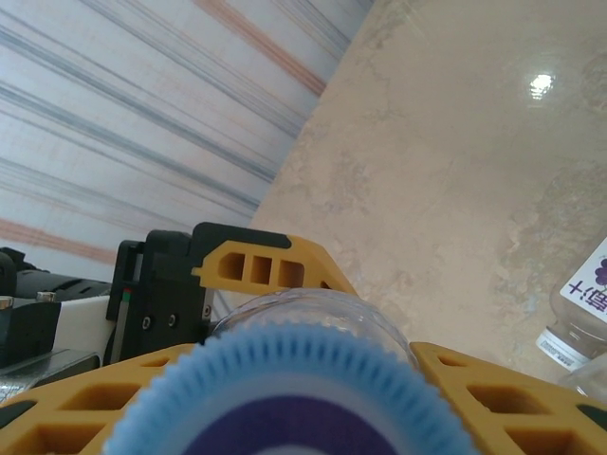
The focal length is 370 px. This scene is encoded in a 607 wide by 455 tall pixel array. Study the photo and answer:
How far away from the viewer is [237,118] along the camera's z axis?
765 mm

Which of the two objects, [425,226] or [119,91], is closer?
[425,226]

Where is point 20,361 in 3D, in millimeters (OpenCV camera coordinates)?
(-76, 37, 101)

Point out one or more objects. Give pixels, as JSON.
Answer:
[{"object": "blue cap", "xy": [285, 408]}]

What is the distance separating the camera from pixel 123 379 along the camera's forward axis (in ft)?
0.235

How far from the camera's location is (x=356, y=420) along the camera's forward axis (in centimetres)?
5.4

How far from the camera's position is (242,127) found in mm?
777

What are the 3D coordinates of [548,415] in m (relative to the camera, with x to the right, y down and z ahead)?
(0.040, 0.031, 0.060)

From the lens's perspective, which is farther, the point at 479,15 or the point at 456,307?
the point at 479,15

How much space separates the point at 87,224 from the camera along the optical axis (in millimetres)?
706

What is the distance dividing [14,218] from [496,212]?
75.4 centimetres

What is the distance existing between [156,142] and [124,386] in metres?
0.705

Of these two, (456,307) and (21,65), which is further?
(21,65)

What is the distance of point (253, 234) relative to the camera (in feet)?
0.485

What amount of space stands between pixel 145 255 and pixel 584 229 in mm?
389

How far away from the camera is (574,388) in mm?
281

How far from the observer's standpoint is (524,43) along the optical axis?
0.464 m

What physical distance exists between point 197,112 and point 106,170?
200 millimetres
